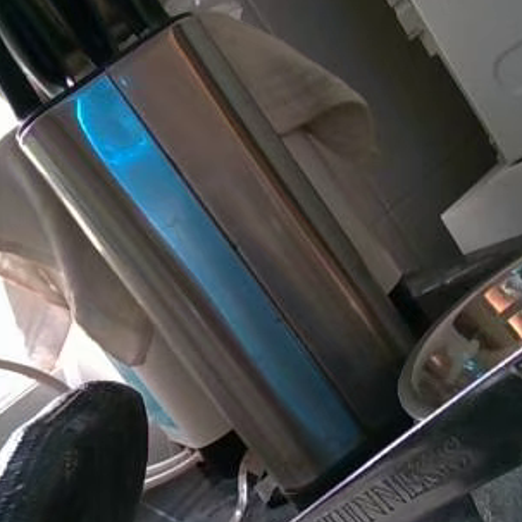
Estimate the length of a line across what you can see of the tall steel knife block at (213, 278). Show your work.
Physical size: about 10.8 cm
Edge pixels: (154, 320), (323, 204)
Apparent size = sqrt((323 - 154)^2 + (320 - 204)^2) = 205 px
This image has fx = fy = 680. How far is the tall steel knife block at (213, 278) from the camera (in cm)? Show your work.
Distance = focal length * physical size / apparent size = 680 * 10.8 / 205 = 35.8 cm
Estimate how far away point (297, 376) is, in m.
0.35
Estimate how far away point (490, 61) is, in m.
0.52
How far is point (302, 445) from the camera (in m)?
0.35
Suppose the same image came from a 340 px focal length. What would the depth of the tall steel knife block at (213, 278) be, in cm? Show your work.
Distance = focal length * physical size / apparent size = 340 * 10.8 / 205 = 17.9 cm
